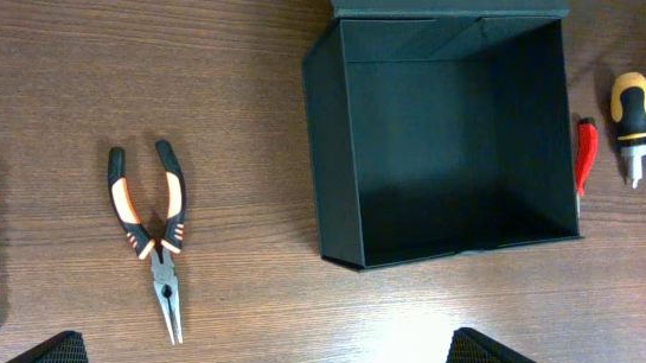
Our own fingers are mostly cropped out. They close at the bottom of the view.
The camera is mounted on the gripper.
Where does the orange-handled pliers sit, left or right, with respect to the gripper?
left
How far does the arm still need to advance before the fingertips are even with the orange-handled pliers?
about 0.190 m
